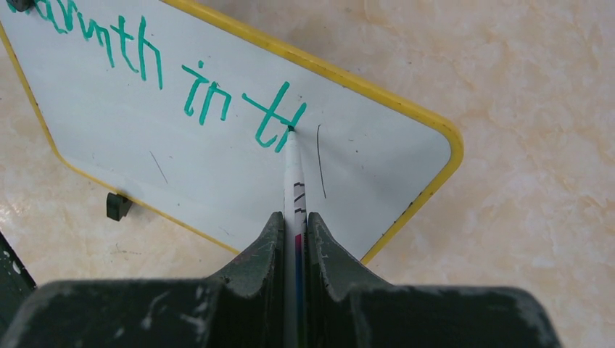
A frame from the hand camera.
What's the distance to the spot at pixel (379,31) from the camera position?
33.6 cm
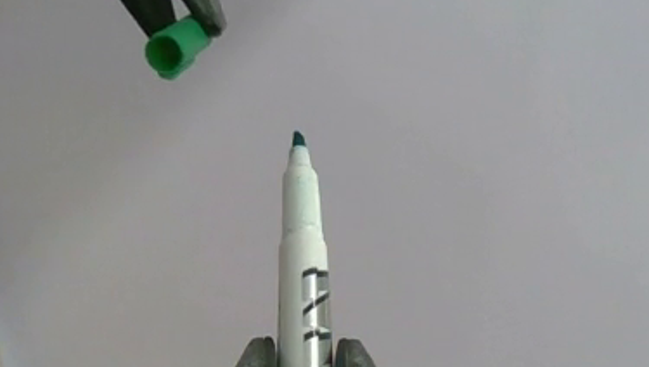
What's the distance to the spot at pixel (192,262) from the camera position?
74.5 cm
